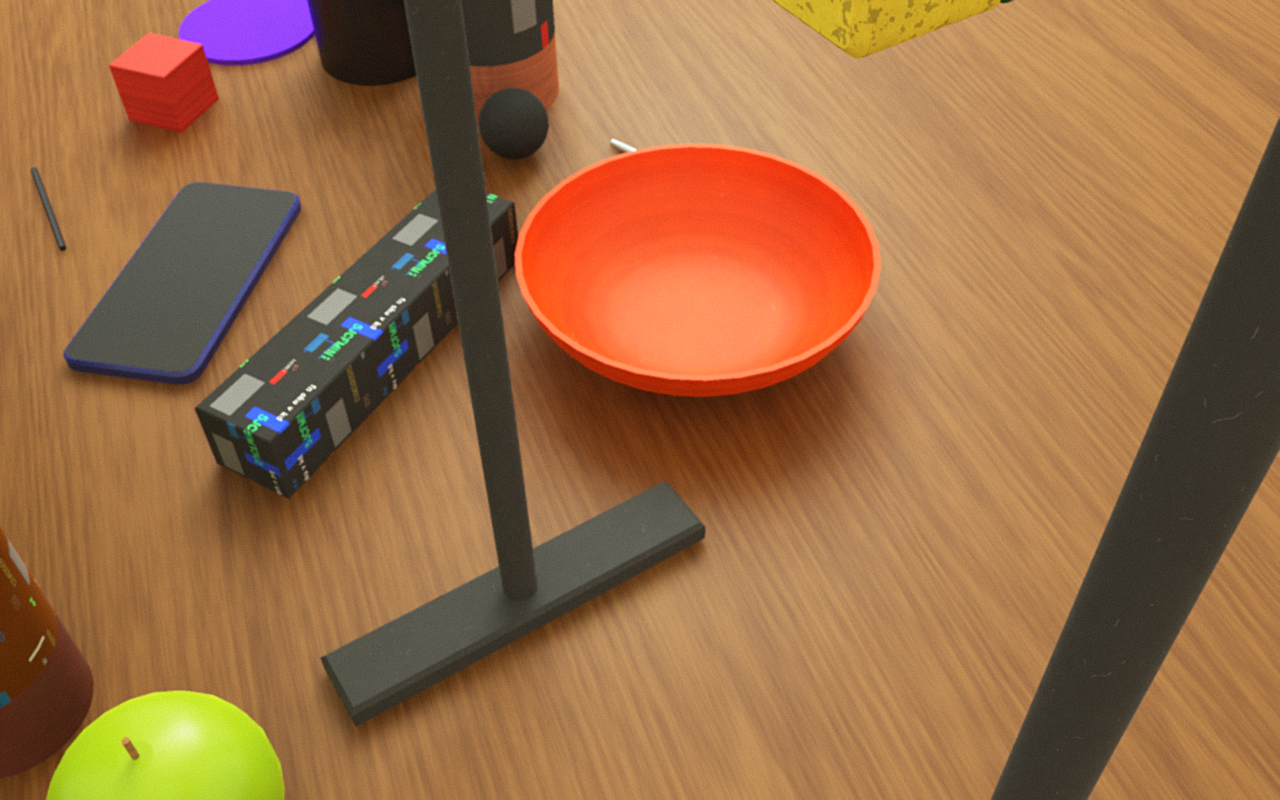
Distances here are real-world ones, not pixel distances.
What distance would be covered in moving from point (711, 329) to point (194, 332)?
0.831 ft

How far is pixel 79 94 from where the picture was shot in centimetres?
76.7

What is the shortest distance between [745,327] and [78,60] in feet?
1.601

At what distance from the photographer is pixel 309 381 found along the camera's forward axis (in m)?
0.539

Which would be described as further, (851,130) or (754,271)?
(851,130)

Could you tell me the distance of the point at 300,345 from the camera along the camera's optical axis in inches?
21.85

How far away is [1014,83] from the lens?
2.492 ft

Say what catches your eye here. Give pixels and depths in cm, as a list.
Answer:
- cube (164, 82): 71.1 cm

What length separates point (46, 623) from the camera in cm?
44.2

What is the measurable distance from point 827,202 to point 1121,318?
0.513ft

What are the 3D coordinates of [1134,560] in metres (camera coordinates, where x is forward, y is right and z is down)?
(0.158, 0.063, 0.021)

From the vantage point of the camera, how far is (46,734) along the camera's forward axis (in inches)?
17.84

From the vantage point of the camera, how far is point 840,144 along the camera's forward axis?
0.719m

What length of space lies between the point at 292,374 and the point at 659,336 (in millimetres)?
175

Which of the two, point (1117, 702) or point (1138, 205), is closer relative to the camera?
point (1117, 702)

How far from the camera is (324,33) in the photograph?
0.753m

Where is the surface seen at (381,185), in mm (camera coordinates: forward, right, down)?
(698, -146, -121)

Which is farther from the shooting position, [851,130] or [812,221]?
[851,130]
